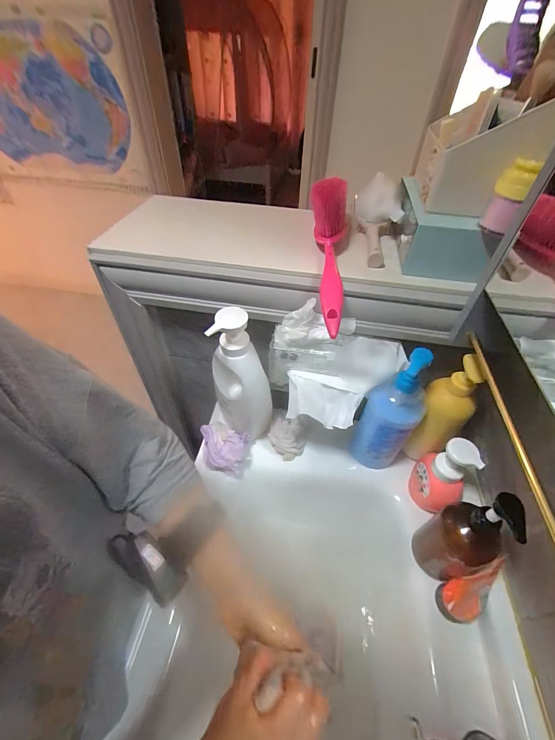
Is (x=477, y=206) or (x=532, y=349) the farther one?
(x=532, y=349)

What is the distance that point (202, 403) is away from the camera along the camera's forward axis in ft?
2.597

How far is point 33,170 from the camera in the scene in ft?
6.400

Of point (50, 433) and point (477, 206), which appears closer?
point (50, 433)

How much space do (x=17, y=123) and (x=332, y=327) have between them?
8.399 feet

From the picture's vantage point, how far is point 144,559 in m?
0.322

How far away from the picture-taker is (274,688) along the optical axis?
262 mm

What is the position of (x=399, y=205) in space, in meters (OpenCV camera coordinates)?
(0.216, -0.292, 0.556)

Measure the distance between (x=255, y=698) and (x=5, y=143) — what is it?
2.858m

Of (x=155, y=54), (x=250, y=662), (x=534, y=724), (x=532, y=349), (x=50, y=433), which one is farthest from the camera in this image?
(x=155, y=54)

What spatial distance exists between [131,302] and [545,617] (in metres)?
0.769

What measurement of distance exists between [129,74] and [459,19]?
1739mm

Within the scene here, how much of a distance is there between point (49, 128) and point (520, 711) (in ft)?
9.186

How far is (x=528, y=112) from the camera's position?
0.368 m

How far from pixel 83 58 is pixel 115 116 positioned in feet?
1.042

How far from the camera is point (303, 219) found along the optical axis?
26.95 inches

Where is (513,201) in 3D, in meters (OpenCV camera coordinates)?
(0.299, -0.213, 0.396)

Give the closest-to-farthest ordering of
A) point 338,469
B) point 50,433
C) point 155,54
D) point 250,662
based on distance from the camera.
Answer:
point 50,433, point 250,662, point 338,469, point 155,54

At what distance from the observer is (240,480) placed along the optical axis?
595 mm

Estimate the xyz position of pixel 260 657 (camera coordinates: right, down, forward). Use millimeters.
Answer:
(-15, 263, 287)

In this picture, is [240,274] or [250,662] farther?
[240,274]

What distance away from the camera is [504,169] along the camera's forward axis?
40.4cm

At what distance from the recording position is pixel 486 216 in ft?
1.410
